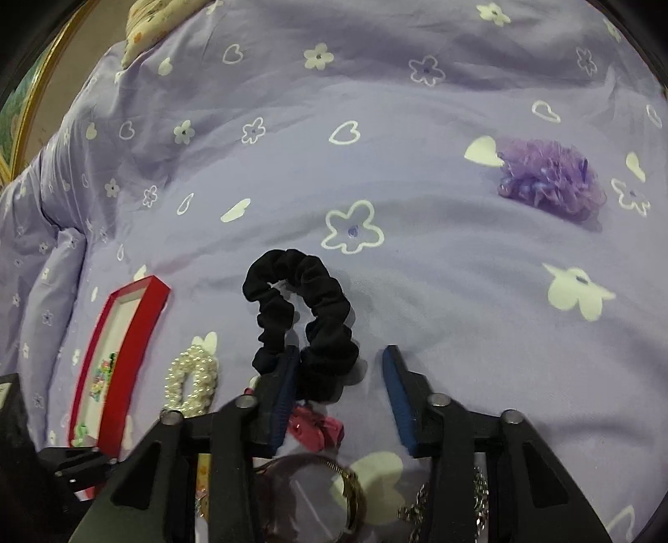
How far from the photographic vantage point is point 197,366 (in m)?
0.154

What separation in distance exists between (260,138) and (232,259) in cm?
19.7

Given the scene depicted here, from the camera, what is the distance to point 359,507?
0.269 feet

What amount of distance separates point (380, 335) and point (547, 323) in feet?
0.275

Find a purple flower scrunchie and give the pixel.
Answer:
(551,179)

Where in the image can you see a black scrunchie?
[304, 308]

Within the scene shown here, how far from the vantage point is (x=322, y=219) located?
0.185 m

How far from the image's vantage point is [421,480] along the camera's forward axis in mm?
83

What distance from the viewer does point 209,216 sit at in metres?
0.266

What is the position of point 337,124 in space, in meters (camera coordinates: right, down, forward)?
(-0.002, -0.186, 0.253)

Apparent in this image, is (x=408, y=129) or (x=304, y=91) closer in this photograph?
(x=408, y=129)

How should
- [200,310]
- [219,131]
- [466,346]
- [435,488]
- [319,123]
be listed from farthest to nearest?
[219,131], [319,123], [200,310], [466,346], [435,488]

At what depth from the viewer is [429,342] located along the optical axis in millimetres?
113

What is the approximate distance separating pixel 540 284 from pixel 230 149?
389mm

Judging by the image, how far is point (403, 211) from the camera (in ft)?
0.524

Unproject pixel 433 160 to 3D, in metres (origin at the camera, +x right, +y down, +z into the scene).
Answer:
(0.080, -0.107, 0.189)

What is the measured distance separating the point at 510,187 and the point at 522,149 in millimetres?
34

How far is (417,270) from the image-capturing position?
13.7 cm

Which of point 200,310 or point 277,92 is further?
point 277,92
